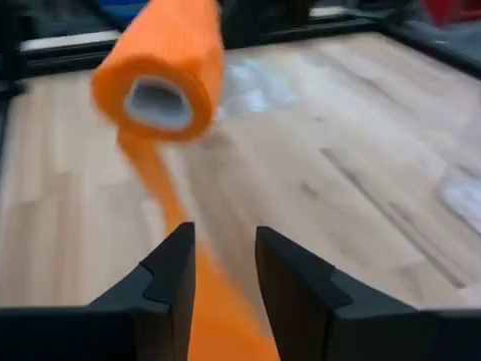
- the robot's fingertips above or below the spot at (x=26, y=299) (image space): above
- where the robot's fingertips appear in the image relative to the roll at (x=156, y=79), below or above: below
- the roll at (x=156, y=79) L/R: left
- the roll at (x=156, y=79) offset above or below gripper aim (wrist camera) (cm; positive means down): -5
